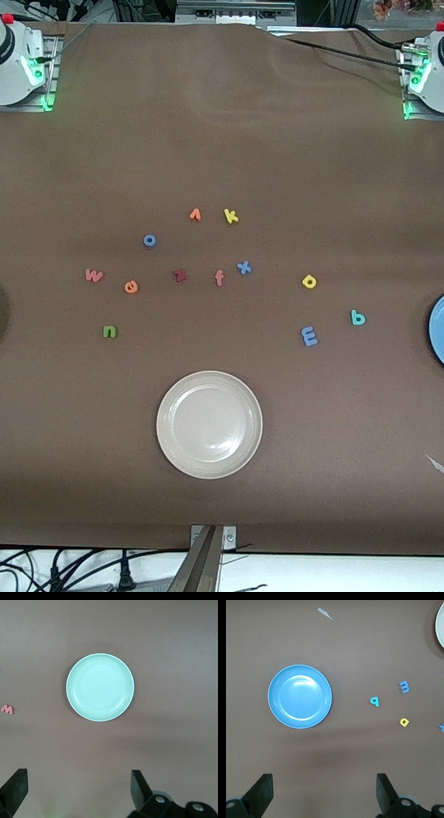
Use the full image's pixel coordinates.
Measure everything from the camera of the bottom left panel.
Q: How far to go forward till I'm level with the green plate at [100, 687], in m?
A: 0.382 metres
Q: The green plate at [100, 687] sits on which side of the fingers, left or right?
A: right
